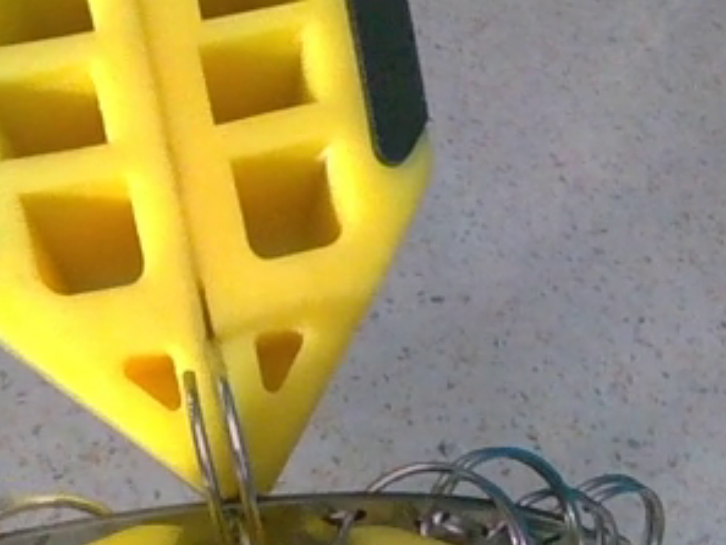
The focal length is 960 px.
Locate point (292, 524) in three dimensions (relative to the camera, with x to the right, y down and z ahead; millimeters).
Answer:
(-8, 28, 109)

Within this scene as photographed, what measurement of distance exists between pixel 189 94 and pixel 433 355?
27.1 cm

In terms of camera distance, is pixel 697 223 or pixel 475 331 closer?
pixel 475 331

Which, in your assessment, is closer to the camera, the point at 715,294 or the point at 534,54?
the point at 715,294

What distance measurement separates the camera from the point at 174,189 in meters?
0.089

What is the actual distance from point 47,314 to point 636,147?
419 millimetres

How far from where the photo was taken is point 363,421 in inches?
12.82

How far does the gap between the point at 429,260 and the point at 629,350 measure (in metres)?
0.084

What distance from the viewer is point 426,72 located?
1.515ft

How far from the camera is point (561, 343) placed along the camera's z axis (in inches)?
14.76

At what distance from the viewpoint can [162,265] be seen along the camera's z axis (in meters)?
0.089

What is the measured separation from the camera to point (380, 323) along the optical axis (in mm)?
354

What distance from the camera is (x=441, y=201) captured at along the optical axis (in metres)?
0.406

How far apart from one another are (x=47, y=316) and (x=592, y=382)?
30.4cm

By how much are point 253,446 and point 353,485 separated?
22.0 cm

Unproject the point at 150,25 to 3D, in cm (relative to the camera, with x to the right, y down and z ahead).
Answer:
(-2.0, -2.3, 8.8)

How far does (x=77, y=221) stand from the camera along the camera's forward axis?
0.299ft

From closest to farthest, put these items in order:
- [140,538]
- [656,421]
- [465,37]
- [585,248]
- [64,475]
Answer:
1. [140,538]
2. [64,475]
3. [656,421]
4. [585,248]
5. [465,37]

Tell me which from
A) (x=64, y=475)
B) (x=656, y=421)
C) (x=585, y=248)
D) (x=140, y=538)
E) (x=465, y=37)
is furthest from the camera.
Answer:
(x=465, y=37)

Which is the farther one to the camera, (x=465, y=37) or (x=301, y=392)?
(x=465, y=37)

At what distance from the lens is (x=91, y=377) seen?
3.52 inches

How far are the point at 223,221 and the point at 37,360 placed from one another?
0.072ft

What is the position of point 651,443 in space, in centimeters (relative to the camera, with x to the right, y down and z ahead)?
(10.1, 6.0, 35.7)
